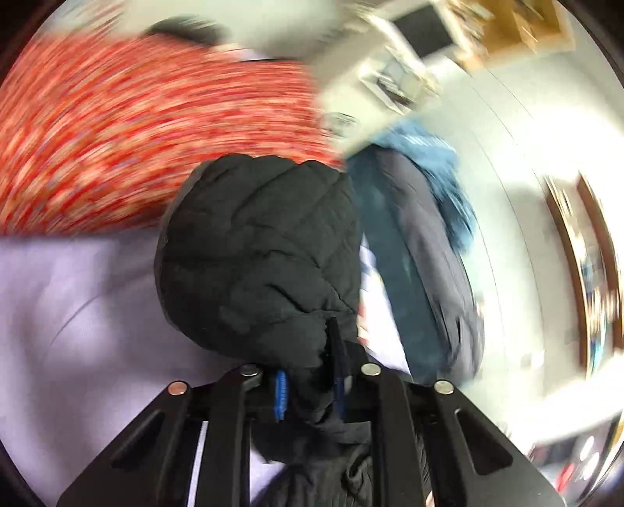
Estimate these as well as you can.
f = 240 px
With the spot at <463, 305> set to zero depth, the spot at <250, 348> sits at -37.7 inches.
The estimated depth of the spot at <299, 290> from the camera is 3.8 inches.
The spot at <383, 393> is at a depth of 2.5 inches.
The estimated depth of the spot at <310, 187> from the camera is 4.7 inches.
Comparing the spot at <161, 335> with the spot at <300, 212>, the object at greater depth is the spot at <161, 335>.
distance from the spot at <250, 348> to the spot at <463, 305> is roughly 49.6 inches
